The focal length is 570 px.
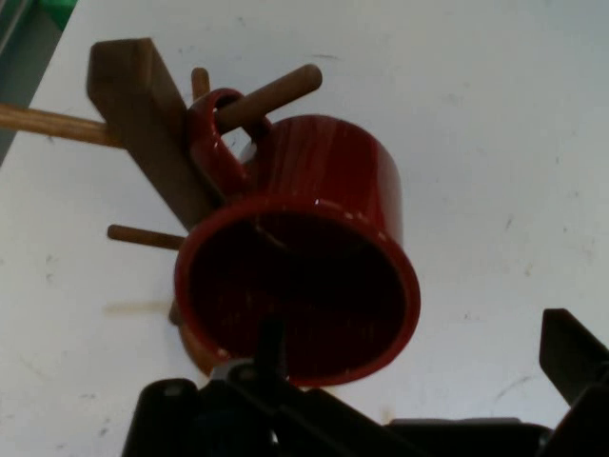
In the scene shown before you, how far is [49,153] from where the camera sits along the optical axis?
0.570 m

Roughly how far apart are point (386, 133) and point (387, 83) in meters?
0.057

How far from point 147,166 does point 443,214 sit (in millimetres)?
322

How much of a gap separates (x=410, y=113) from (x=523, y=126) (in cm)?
10.2

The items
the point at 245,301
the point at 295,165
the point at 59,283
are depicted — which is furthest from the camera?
the point at 59,283

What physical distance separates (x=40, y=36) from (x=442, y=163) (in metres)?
0.524

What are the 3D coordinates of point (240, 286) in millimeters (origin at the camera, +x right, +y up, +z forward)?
(-34, -31, 305)

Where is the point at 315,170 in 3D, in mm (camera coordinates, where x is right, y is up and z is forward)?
(4, 23, 232)

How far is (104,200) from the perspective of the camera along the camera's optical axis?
543 millimetres

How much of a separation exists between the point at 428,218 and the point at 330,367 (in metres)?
0.264

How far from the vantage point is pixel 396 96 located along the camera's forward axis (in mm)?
554

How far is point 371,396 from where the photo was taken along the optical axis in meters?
0.445

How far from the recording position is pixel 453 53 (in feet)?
1.857

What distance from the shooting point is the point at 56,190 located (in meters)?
0.553

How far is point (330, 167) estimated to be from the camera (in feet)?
0.773

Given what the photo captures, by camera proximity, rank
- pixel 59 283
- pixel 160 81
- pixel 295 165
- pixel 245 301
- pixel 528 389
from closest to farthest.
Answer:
pixel 160 81 → pixel 295 165 → pixel 245 301 → pixel 528 389 → pixel 59 283

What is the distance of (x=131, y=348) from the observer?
482mm

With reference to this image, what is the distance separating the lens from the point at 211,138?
0.734 ft

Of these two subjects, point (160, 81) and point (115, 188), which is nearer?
point (160, 81)

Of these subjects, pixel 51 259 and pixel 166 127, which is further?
pixel 51 259

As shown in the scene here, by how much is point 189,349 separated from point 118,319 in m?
0.071

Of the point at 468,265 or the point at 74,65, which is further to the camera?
the point at 74,65

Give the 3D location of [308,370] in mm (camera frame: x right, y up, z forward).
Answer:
(2, -66, 267)
